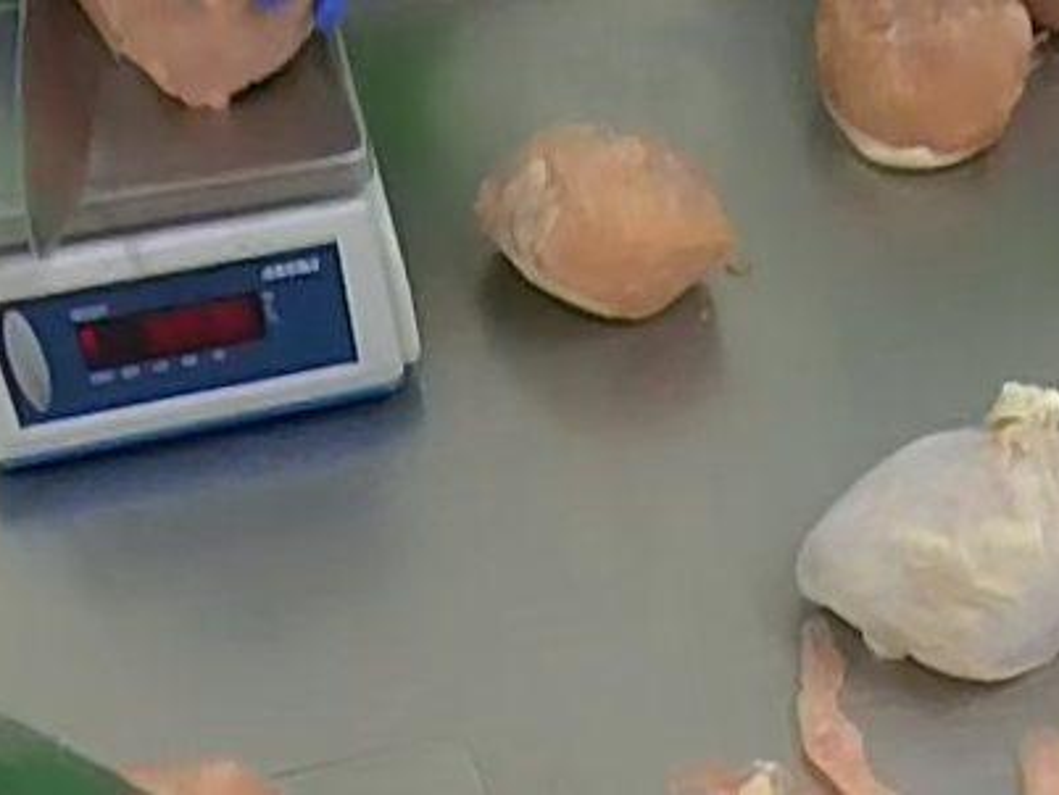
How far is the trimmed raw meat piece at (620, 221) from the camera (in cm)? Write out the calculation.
Edges: (476, 217), (728, 219)
Physical size ≈ 13.7 cm
Apparent size = sqrt((728 - 476)^2 + (219 - 217)^2) = 252 px
Focal length ≈ 1480 px
Depth = focal length * physical size / apparent size = 1480 * 13.7 / 252 = 80.5 cm
